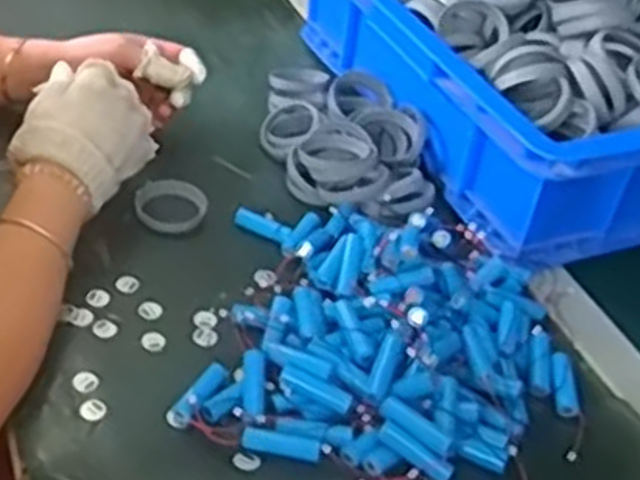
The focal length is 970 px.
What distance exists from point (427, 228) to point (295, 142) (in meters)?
0.159

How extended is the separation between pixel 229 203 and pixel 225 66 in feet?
0.710

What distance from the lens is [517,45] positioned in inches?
31.69

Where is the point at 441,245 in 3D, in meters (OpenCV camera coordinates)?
(0.087, 0.003, 0.758)

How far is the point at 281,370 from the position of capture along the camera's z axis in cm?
64.9

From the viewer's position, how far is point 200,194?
2.653ft

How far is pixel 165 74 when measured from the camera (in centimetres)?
82.4

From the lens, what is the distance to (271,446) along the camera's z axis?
623 mm

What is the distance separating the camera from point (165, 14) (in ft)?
3.537

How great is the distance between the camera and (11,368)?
22.92 inches

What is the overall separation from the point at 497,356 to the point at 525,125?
176 mm

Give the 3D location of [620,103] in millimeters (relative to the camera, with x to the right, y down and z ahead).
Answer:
(222, -104, 778)

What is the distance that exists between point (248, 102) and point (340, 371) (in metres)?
0.359

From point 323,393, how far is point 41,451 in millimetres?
187

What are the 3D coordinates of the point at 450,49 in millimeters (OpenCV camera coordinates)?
(104, -159, 829)

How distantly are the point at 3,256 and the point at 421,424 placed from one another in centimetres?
29.1

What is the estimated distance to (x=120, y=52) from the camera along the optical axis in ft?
2.706

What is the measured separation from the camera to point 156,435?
62.6cm
